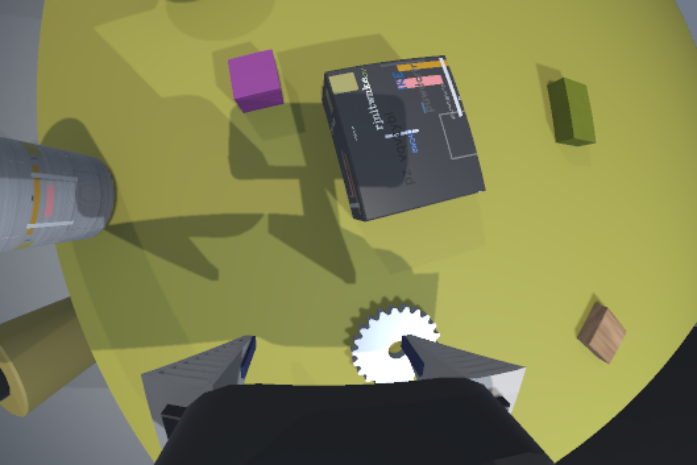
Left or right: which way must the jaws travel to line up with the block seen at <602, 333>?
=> right
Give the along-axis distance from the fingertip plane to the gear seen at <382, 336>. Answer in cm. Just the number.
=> 2.8
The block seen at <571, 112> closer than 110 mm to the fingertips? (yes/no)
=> No
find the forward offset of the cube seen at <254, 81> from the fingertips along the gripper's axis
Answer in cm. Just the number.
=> 1.5
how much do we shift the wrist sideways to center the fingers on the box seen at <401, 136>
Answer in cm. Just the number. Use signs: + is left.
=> -3.0
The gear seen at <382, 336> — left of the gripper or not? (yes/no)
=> No
